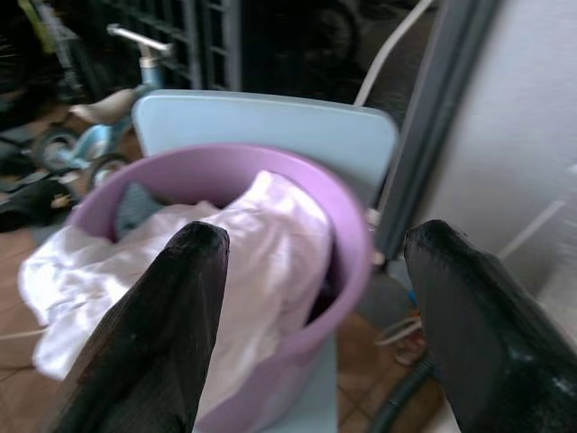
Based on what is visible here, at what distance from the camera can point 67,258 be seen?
0.32 m

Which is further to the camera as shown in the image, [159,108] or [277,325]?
[159,108]

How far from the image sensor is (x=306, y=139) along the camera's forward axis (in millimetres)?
506

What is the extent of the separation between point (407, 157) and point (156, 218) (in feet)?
2.05

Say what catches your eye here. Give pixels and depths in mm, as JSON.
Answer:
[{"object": "clothes", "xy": [244, 261], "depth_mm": 348}]

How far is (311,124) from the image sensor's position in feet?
1.63

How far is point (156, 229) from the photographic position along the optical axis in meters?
0.41

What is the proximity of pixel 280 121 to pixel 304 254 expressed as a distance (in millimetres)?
199

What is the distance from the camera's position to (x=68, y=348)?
0.25m

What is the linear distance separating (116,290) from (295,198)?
0.26 meters

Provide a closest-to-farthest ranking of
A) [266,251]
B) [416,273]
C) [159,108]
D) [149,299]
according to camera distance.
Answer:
[149,299] → [416,273] → [266,251] → [159,108]

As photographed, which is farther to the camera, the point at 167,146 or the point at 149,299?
the point at 167,146

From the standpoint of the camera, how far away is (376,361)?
2.908ft

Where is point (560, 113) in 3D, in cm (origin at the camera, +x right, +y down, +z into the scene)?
(47.4, -17.2, 63.7)

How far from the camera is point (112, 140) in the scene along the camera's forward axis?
1.24 m

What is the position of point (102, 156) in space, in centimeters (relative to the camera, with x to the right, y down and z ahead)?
(-58.7, -17.4, 114.6)

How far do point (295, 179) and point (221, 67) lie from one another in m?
0.94

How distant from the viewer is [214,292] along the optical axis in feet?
0.30
